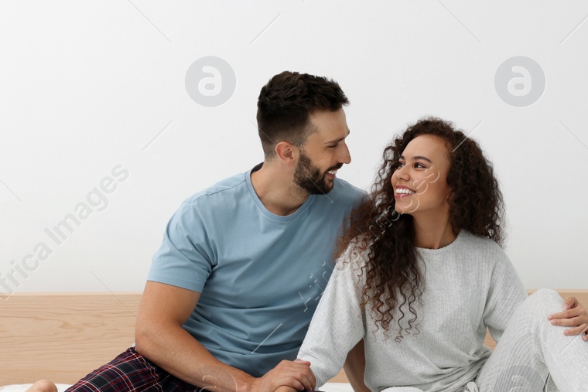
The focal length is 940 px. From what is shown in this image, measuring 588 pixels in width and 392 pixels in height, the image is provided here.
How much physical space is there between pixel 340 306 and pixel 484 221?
0.35 metres

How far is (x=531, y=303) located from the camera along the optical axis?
1777 mm

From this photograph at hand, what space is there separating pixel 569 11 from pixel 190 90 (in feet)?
3.60

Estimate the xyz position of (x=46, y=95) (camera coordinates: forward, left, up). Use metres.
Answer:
(2.75, 0.70, 0.28)

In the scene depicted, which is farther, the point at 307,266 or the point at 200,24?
the point at 200,24

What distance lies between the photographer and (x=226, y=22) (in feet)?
8.90

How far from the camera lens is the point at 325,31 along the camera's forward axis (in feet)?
8.86

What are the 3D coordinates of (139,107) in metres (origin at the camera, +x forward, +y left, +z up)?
(2.73, 0.43, 0.25)

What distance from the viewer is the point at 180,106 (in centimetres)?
272

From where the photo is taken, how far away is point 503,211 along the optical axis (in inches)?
80.8

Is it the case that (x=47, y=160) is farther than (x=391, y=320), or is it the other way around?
(x=47, y=160)

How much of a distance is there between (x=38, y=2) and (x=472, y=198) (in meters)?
1.48

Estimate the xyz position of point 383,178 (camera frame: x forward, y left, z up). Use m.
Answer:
(1.99, -0.19, 0.04)

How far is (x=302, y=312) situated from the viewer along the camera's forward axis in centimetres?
201

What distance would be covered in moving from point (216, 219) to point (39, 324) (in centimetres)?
87

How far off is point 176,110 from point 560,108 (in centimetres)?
109

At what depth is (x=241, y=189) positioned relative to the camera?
205 centimetres

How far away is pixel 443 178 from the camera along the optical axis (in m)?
1.88

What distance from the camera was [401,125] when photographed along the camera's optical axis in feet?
8.80

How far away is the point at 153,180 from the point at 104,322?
43 centimetres

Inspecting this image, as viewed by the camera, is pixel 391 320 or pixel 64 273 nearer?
pixel 391 320
